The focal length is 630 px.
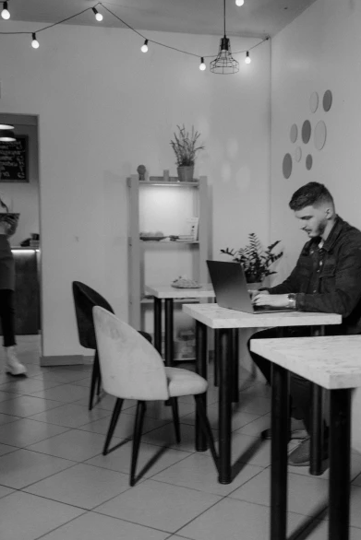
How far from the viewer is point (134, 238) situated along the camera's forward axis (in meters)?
5.65

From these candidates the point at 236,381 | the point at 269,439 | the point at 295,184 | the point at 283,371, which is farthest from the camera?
the point at 295,184

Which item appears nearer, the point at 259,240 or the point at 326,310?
the point at 326,310

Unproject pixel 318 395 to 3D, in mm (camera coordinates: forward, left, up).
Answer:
(3073, -664, -603)

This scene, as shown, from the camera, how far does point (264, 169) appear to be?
6.22 m

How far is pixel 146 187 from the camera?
5997 millimetres

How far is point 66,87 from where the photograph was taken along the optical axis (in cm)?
574

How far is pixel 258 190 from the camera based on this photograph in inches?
245

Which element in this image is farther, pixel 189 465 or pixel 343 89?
pixel 343 89

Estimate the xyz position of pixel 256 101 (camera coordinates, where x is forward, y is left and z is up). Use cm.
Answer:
(613, -74, 165)

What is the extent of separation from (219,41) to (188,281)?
2.65 m

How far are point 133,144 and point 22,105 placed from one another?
106 cm

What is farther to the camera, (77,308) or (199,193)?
(199,193)

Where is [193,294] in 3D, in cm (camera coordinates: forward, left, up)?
(436, -9, -17)

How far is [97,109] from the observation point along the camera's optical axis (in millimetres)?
5815

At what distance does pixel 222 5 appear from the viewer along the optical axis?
17.1ft

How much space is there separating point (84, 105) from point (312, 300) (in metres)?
3.54

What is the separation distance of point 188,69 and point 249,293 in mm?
3536

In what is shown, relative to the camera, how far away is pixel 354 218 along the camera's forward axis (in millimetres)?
4495

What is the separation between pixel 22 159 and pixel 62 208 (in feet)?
10.3

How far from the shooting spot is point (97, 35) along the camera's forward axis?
577cm

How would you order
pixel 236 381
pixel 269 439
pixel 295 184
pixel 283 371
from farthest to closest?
1. pixel 295 184
2. pixel 236 381
3. pixel 269 439
4. pixel 283 371

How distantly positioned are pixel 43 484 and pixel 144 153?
362 centimetres
